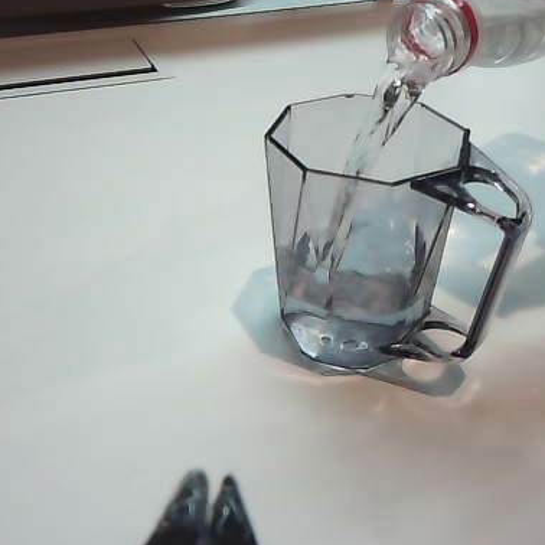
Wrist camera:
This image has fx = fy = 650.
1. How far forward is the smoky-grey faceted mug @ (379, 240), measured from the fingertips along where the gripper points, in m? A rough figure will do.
0.16 m.
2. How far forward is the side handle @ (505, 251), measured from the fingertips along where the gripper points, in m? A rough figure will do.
0.14 m.
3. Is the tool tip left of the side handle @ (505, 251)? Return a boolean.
true
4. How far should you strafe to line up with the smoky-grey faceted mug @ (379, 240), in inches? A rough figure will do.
2 in to the right, roughly.
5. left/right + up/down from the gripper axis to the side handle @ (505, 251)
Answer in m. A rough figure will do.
The gripper should go 0.09 m to the right and 0.04 m down.
